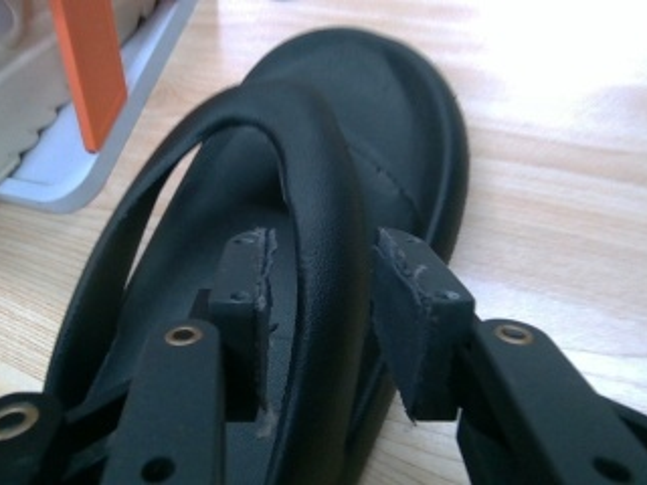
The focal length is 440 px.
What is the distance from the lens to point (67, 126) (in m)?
0.22

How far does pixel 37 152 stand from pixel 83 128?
3.9 centimetres

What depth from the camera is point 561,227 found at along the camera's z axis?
0.569 ft

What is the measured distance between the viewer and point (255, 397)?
76mm

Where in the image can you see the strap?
(324, 243)

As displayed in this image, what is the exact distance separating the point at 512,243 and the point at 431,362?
0.368ft

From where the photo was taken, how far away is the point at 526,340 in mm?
72

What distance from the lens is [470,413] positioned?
0.07m

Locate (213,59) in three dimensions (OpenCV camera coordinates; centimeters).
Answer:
(-6.2, -10.3, 24.1)

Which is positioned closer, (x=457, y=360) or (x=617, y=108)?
(x=457, y=360)

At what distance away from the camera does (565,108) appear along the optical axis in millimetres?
193

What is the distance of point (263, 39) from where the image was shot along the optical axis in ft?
0.79

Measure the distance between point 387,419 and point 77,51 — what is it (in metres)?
0.20

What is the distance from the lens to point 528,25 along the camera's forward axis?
21.4cm

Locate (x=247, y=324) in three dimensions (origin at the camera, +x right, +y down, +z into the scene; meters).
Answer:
(-0.013, 0.014, 0.073)

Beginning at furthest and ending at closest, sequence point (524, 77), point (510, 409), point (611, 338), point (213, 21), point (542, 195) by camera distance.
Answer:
point (213, 21)
point (524, 77)
point (542, 195)
point (611, 338)
point (510, 409)

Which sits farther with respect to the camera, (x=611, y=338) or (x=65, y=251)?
(x=65, y=251)

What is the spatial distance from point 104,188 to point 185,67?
83mm
